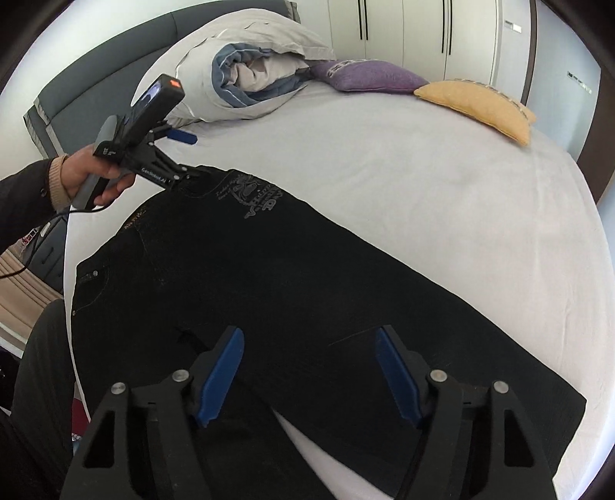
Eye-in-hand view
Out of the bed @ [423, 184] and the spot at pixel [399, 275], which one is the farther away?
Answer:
the bed @ [423, 184]
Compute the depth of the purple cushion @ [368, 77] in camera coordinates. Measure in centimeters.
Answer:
61.7 centimetres
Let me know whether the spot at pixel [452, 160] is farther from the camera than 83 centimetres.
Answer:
no
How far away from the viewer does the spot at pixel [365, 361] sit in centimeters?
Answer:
19.5 centimetres
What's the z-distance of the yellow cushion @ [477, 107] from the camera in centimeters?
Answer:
49.3 centimetres
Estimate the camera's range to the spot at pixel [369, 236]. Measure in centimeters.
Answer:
30.7 centimetres
